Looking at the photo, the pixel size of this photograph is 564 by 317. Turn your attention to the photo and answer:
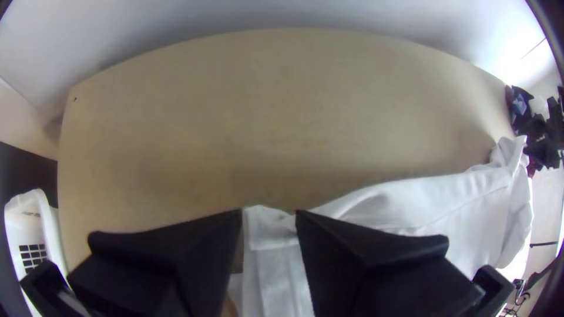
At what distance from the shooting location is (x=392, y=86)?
0.193 m

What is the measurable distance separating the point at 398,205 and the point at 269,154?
13.4 cm

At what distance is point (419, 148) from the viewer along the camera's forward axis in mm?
180

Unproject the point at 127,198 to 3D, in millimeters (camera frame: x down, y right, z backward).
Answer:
(34, -133, -157)

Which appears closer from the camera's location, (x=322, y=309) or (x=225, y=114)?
(x=322, y=309)

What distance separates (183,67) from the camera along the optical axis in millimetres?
184

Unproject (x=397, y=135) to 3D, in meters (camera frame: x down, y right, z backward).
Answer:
(-0.028, 0.136, -0.181)

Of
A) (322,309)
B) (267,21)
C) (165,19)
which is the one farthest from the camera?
(267,21)

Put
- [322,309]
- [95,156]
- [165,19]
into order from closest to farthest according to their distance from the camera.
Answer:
[322,309], [95,156], [165,19]

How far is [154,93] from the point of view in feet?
0.583

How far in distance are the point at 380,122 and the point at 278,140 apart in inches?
4.33

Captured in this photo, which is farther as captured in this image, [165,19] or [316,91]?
[165,19]

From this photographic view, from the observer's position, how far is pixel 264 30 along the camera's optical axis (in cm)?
19.9

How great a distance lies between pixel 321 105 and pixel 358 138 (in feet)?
0.155

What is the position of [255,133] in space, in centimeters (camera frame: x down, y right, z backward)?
(-2.5, -1.1, -17.3)

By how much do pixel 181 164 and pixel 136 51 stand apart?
309 millimetres

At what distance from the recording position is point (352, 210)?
6.43 inches

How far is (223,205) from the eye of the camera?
0.528ft

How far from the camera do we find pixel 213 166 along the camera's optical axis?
0.166 m

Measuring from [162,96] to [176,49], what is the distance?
6.5 cm

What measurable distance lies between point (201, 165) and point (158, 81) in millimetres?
108

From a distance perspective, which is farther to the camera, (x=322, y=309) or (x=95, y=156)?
(x=95, y=156)

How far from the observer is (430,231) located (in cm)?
15.5
